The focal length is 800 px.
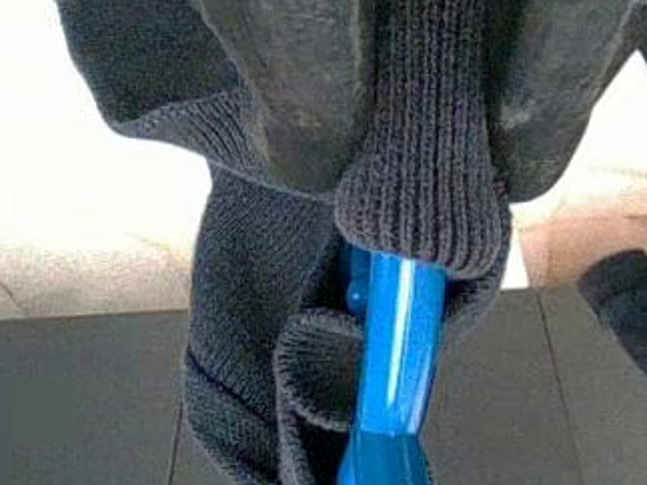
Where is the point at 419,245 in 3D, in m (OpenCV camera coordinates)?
(0.009, 0.000, 0.072)

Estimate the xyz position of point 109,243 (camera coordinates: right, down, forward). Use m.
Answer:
(-0.281, 0.002, 1.086)

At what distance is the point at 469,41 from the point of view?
0.239 feet

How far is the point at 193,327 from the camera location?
14.8cm

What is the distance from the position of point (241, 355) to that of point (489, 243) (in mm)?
76

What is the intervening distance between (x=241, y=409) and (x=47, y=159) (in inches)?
35.96

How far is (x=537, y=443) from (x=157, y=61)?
0.666 meters

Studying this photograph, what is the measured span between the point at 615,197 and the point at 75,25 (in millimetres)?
1022

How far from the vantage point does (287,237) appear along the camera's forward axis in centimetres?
13.3

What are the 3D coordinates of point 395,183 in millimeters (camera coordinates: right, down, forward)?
(7, -5, 73)

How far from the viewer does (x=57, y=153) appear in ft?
3.223

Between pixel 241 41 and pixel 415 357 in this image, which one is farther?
pixel 415 357

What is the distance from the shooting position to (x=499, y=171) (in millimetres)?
78

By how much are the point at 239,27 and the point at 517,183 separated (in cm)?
3.2

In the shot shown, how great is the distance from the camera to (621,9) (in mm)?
59

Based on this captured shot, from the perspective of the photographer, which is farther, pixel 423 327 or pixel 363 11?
pixel 423 327

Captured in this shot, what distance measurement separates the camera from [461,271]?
0.241 ft

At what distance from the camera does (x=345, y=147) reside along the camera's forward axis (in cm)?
7.5

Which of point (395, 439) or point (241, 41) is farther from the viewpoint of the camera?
point (395, 439)

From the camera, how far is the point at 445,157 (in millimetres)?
72
